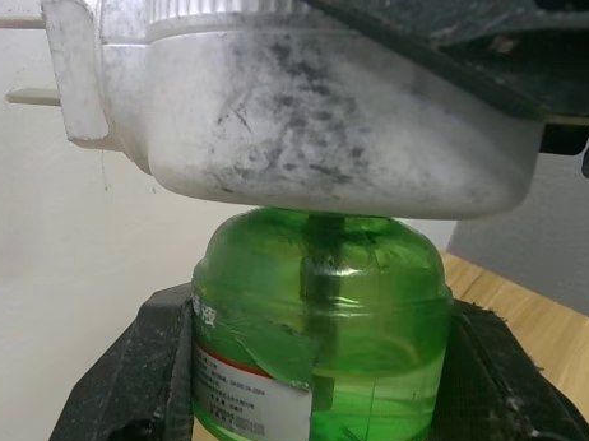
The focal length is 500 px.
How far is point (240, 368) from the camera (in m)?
0.07
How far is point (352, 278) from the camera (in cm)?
6.9
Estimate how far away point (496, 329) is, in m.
0.08
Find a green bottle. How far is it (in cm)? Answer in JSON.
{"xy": [319, 340], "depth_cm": 7.0}
